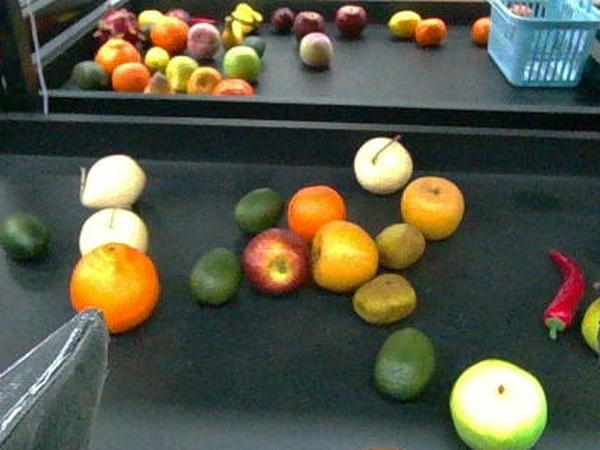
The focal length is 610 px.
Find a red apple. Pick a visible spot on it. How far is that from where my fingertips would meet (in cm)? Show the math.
Where the fingertips would meet: pixel (346, 333), depth ≈ 10.0 cm
Red apple: pixel (272, 260), depth ≈ 71.2 cm
Ahead = object depth − fingertip depth = 71.2 − 10.0 = 61.2 cm
Right of the fingertips ≈ -3.9 cm
Down from the fingertips ≈ 5.2 cm
Straight-line distance = √(ahead² + right² + down²) = √(61.2² + (-3.9)² + 5.2²) = 61.5 cm
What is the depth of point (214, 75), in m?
1.321
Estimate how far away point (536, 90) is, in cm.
136.9
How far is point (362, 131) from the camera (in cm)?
100.2
